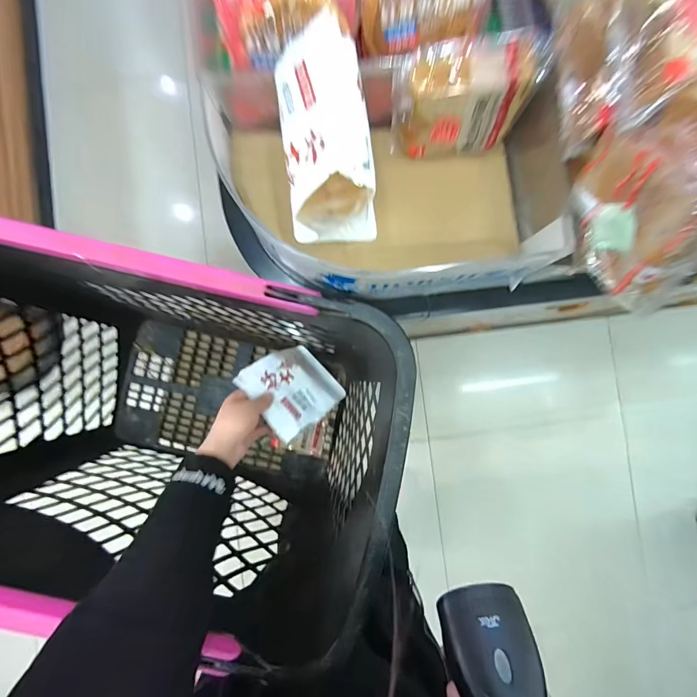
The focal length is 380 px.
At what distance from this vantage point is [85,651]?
0.254 metres

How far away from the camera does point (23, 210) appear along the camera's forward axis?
1.073 metres

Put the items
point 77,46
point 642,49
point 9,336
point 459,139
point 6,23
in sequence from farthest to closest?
point 77,46
point 6,23
point 9,336
point 459,139
point 642,49

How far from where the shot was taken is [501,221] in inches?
15.60

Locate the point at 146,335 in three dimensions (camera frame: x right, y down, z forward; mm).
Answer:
(-429, -27, 807)

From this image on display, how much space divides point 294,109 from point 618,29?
229 millimetres

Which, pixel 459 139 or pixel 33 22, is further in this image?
pixel 33 22

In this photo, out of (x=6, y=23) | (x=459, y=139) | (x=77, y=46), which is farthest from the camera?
(x=77, y=46)

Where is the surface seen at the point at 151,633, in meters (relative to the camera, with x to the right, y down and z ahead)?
(-0.152, 0.220, 0.294)

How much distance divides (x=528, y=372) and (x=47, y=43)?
1.935 metres

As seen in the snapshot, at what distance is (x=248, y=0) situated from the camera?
0.986 ft

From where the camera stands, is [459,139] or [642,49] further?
[459,139]

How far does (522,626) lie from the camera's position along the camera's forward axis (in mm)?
279

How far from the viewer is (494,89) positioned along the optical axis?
32.0cm

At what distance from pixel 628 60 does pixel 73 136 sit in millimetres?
1549

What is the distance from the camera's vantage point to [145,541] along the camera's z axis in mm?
337

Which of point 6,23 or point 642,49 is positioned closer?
point 642,49

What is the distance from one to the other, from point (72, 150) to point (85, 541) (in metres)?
1.292

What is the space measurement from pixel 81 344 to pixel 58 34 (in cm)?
119.1

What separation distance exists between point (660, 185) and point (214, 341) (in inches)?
30.05

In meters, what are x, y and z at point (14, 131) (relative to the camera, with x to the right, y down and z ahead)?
(-0.926, -0.600, 1.056)

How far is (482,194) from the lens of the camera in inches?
15.68

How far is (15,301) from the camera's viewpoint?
0.527 meters
